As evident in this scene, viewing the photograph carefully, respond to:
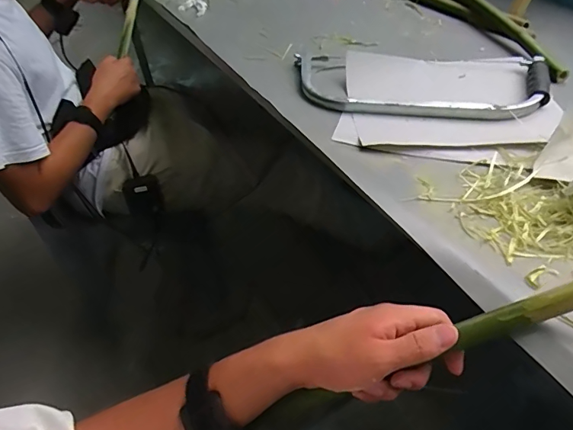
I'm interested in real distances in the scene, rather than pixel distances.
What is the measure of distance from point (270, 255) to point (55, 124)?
0.75 metres

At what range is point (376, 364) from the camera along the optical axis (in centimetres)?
33.9

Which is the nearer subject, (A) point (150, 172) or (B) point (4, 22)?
(B) point (4, 22)

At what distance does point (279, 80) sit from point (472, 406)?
0.52 metres

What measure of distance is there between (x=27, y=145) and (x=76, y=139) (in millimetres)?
119

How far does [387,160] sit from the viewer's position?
0.52 metres

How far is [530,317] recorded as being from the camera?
0.33 metres

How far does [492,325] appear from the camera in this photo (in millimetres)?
343

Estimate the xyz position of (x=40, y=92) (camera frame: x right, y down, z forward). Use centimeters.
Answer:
(-44.7, -22.2, 80.2)

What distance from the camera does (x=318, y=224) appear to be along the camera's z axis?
4.331ft

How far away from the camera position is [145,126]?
965 mm

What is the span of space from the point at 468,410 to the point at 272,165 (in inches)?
27.92

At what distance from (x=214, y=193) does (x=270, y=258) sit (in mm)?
442

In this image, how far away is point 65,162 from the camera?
796 millimetres

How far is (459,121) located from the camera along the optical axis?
0.58m

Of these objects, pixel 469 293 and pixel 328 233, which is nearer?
pixel 469 293

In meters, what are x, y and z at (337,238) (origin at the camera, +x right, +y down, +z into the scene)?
(0.158, 0.071, 1.356)

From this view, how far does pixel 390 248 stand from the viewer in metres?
1.37

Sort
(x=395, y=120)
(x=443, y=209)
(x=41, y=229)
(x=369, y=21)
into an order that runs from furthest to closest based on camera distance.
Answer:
(x=41, y=229), (x=369, y=21), (x=395, y=120), (x=443, y=209)

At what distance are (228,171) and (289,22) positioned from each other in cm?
37.4

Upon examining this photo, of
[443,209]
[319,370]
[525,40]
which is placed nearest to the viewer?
[319,370]

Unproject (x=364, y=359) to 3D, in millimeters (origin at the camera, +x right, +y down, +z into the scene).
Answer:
(60, 112, 341)

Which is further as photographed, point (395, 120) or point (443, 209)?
point (395, 120)
